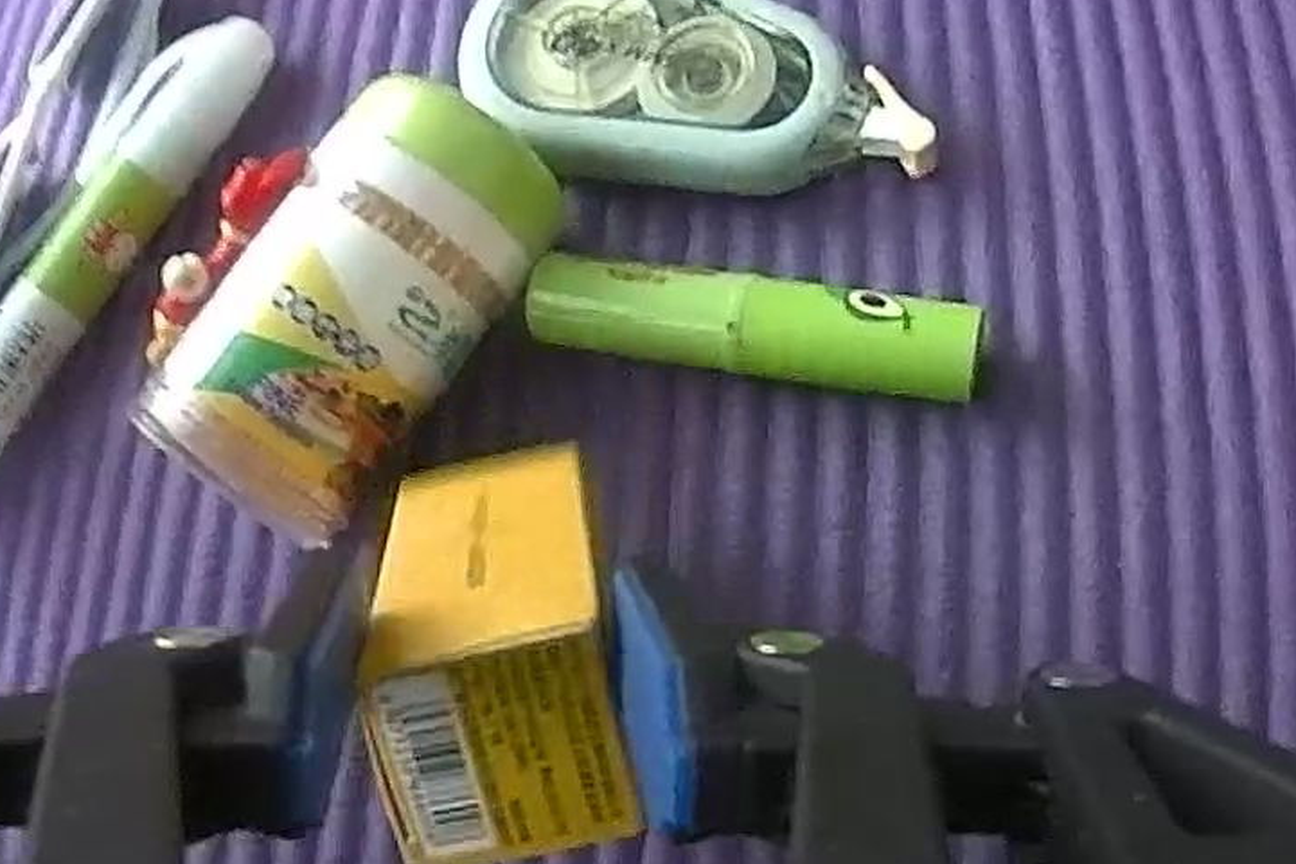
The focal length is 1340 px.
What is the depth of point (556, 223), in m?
0.239
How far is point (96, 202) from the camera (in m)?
0.287
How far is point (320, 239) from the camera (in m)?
0.227
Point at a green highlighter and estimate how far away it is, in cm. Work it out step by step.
Position in the image: (775, 329)
Opposite edges: (527, 295), (978, 355)
Span in pixels = sqrt((978 - 527)^2 + (355 - 295)^2) = 455 px
Physical span ≈ 7.8 cm
Depth = focal length * physical span / span in pixels = 1340 * 7.8 / 455 = 23.0 cm
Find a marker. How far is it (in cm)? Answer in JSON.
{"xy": [177, 119], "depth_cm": 29.3}
